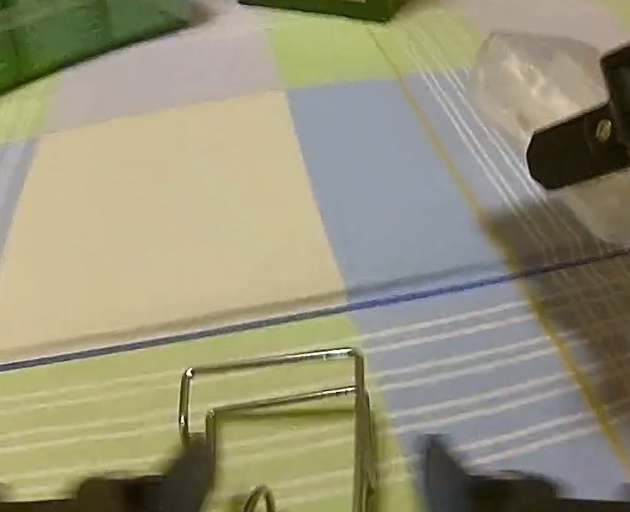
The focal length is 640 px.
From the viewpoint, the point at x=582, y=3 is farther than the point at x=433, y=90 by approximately 12.9 centimetres.
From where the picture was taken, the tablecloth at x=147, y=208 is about 29.2 centimetres away.
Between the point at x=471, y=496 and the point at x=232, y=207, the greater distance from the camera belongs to the point at x=232, y=207.
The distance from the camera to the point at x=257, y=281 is 25.4 centimetres.
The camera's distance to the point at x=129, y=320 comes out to 24.0 centimetres.
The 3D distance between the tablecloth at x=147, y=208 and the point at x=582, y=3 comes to 42.3 centimetres.
